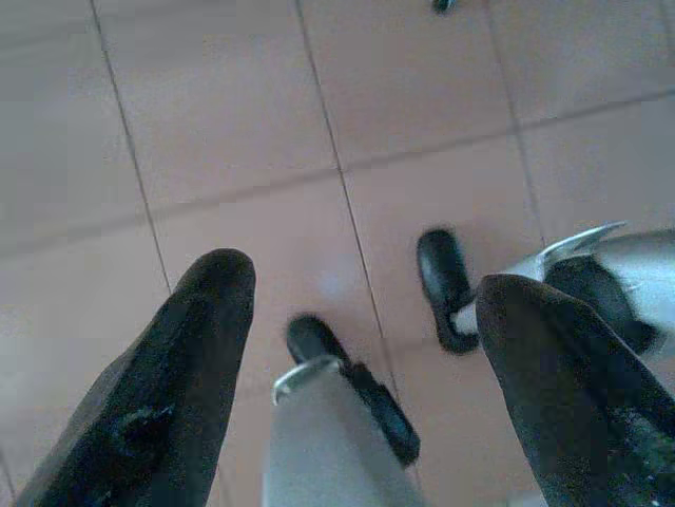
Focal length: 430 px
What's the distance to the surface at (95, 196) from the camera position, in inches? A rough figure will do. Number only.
26

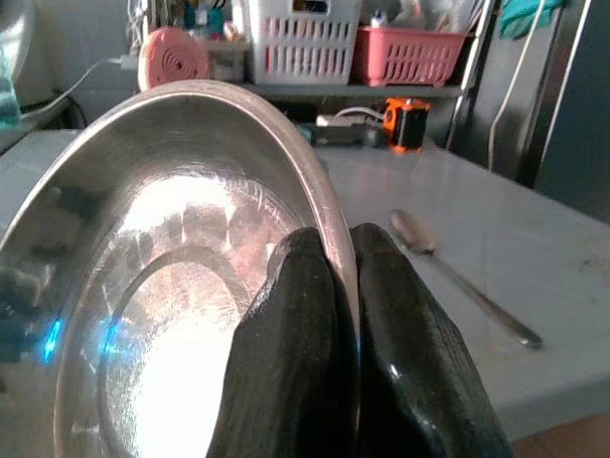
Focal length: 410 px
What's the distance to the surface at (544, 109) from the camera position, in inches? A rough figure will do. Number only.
34

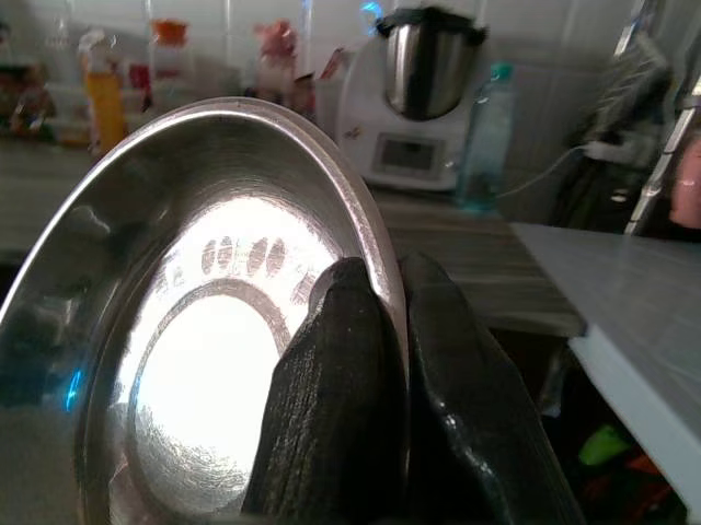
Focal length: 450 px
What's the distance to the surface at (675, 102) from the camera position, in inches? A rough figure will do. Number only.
27

